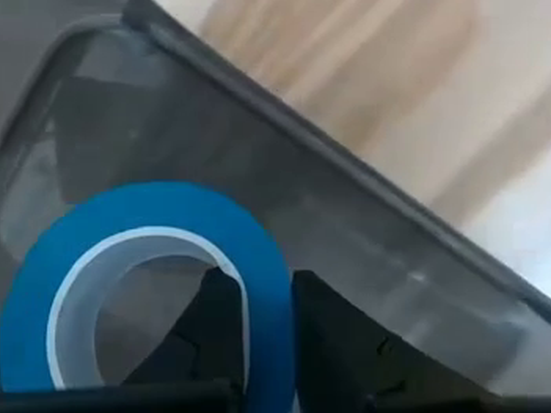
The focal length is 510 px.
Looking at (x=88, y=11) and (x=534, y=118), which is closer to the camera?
(x=88, y=11)

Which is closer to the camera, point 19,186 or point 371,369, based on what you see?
point 371,369

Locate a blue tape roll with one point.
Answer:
(46, 285)

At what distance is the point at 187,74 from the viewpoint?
5.41 inches

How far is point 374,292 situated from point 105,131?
0.10 metres

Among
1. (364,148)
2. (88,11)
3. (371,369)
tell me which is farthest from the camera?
(364,148)

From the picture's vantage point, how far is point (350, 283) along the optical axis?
0.17 m

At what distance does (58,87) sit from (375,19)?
88 millimetres

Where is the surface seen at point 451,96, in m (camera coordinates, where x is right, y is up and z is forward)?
(0.049, 0.031, 0.148)

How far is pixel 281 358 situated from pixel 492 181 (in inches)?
3.73

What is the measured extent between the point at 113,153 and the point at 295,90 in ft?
0.18

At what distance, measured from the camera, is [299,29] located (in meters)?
0.14

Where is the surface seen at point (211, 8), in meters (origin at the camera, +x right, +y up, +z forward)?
(-0.017, 0.052, 0.132)

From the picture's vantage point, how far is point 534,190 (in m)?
0.16

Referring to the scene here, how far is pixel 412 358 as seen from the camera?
70 millimetres

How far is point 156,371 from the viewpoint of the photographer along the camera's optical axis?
0.06 metres

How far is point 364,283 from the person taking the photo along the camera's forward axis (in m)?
0.17

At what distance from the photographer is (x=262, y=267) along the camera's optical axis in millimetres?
101
